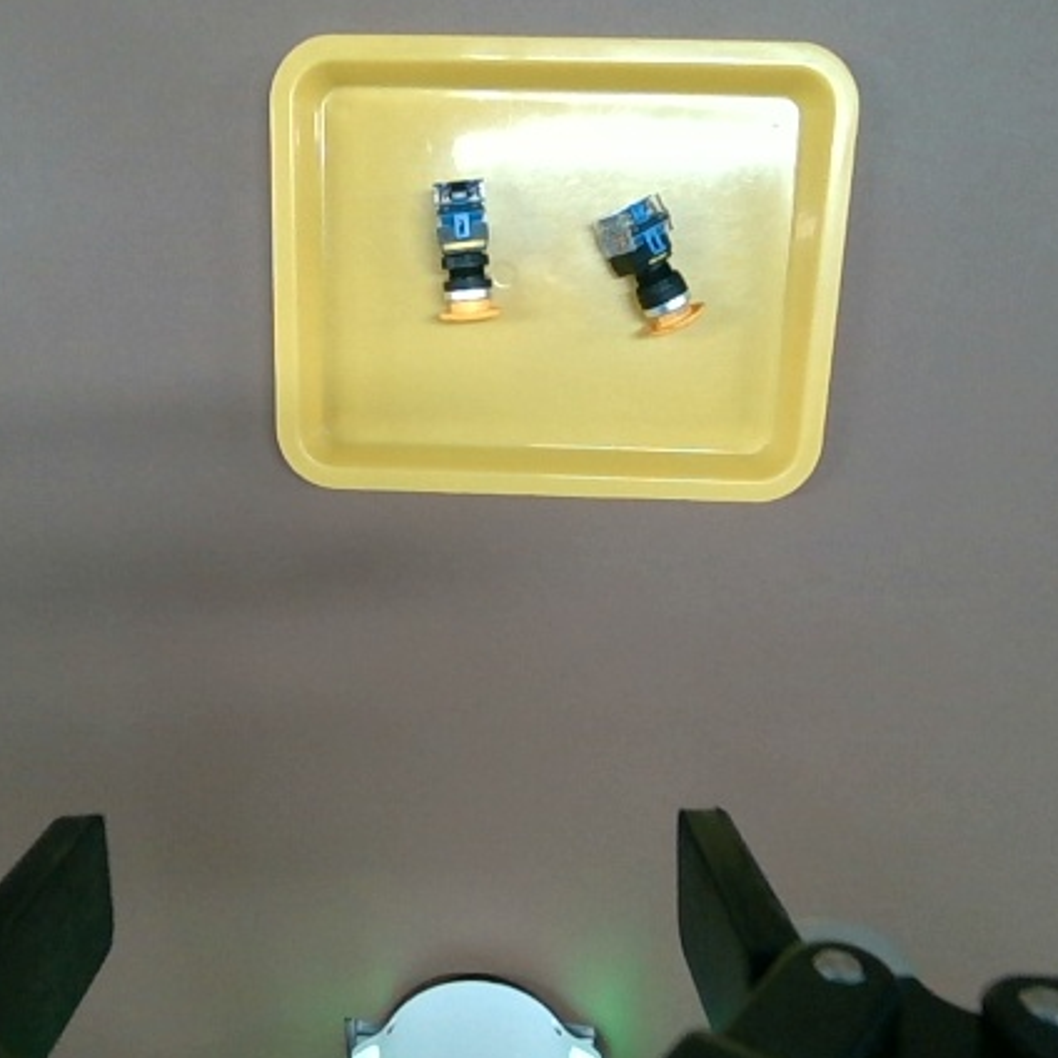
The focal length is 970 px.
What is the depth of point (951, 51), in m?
0.549
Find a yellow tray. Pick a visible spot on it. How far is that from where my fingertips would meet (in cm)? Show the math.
Where the fingertips would meet: at (393, 829), depth ≈ 16.4 cm
Yellow tray: at (555, 397), depth ≈ 60.8 cm
Ahead = object depth - fingertip depth = 60.8 - 16.4 = 44.4 cm
Right of the fingertips ≈ 7.2 cm
Down from the fingertips ≈ -11.0 cm
Straight-line distance = √(ahead² + right² + down²) = √(44.4² + 7.2² + (-11.0)²) = 46.3 cm
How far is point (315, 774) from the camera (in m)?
0.678
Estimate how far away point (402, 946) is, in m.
0.709
